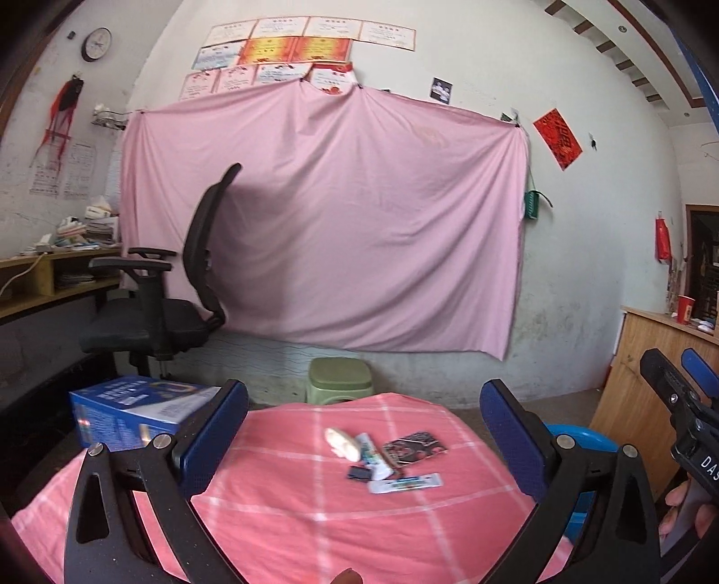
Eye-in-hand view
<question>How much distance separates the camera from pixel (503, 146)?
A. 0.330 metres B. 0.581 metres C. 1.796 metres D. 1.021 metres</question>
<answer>D</answer>
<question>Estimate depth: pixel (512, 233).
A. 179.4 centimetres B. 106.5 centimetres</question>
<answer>B</answer>
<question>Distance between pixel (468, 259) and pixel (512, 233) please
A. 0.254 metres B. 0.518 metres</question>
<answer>A</answer>
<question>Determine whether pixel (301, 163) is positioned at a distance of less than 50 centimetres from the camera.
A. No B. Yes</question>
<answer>A</answer>
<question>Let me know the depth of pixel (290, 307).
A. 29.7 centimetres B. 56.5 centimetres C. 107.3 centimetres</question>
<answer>C</answer>
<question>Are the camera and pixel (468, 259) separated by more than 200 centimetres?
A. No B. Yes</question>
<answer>A</answer>
